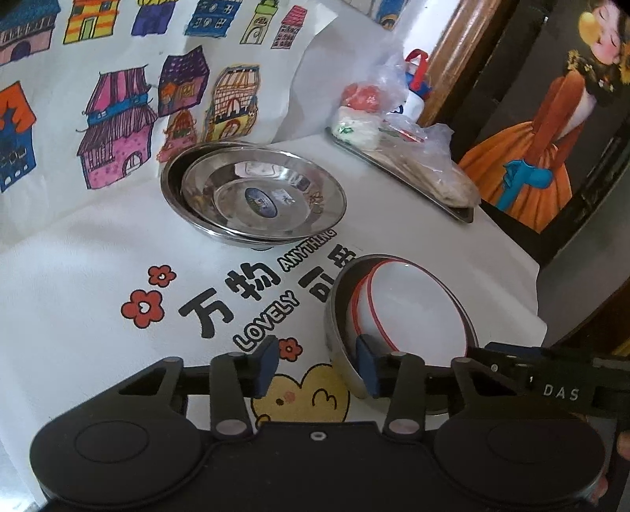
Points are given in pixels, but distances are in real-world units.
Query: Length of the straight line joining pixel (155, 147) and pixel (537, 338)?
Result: 531 mm
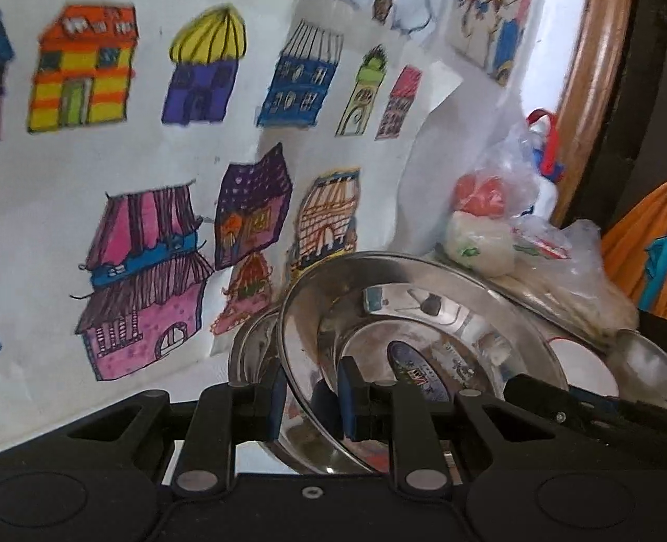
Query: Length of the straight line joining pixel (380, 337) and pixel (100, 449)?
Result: 165 mm
